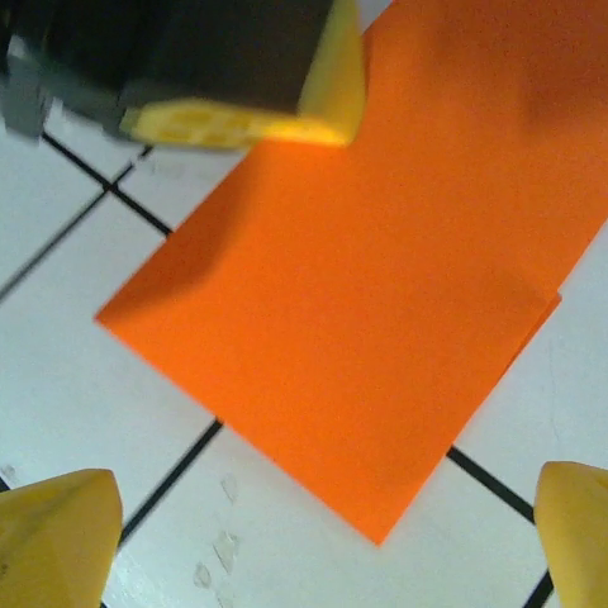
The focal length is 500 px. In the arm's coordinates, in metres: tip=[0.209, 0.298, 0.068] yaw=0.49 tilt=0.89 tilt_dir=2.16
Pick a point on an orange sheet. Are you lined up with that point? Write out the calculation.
Orange sheet: pixel (346, 298)
Spot straight below the gripper: (348, 506)
Gap right in the image ≈ 0.003 m
Gap up in the image ≈ 0.059 m
Image right, in the arm's axes = (cos(yaw), sin(yaw)) = (cos(0.49), sin(0.49)) = (0.882, 0.471)
Image up, in the arm's axes = (-sin(yaw), cos(yaw)) = (-0.471, 0.882)
Move = gap right · image right + gap up · image up = 0.003 · (0.882, 0.471) + 0.059 · (-0.471, 0.882) = (-0.025, 0.053) m
Target = tip + move = (0.209, 0.298) + (-0.025, 0.053) = (0.184, 0.351) m
Distance to move = √((-0.025)² + 0.053²) = 0.059 m
Lined up (within 0.02 m)? 0.059 ≥ 0.02, so no
